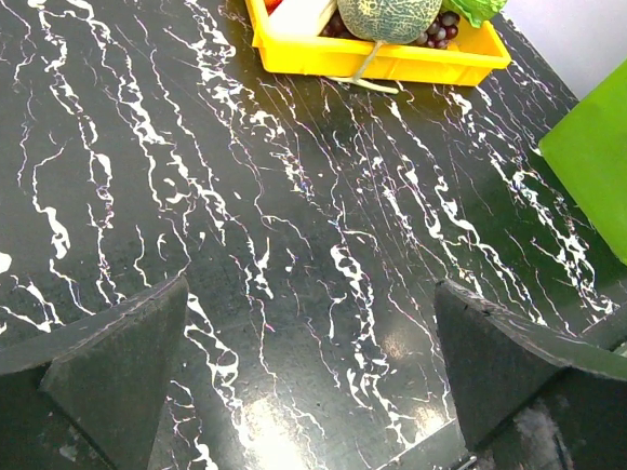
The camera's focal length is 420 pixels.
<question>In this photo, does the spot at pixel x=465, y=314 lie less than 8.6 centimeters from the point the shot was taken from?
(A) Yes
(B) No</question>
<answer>(B)</answer>
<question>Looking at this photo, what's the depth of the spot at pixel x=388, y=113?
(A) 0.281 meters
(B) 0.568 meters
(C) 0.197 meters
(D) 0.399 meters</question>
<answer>(B)</answer>
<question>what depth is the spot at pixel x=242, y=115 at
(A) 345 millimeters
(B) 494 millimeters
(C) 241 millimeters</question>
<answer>(B)</answer>
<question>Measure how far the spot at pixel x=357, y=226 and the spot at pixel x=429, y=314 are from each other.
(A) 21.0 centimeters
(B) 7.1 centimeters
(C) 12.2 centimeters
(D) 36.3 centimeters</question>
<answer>(C)</answer>
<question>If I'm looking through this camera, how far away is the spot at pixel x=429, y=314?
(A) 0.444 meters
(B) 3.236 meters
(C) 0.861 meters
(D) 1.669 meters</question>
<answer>(A)</answer>
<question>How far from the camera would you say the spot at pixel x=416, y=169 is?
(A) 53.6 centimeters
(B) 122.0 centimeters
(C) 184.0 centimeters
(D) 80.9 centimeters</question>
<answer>(A)</answer>
